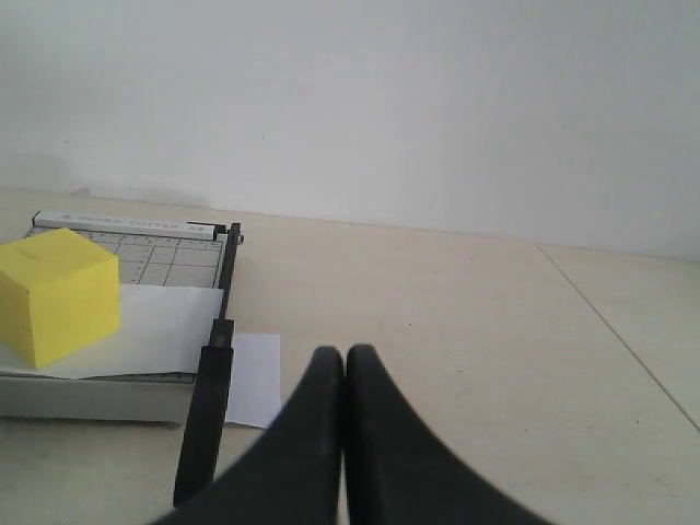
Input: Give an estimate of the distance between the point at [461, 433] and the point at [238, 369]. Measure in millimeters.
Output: Around 177 millimeters, point to point.
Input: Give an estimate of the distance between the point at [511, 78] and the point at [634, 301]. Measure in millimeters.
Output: Around 295 millimeters, point to point.
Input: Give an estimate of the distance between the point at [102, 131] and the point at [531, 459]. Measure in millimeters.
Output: Around 553 millimeters, point to point.
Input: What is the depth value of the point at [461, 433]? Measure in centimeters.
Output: It's roughly 40.5 centimeters from the lens.
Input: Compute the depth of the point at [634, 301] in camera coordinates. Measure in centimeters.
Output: Looks like 63.2 centimeters.
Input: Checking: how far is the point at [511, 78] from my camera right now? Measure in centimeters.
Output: Depth: 62.7 centimeters.
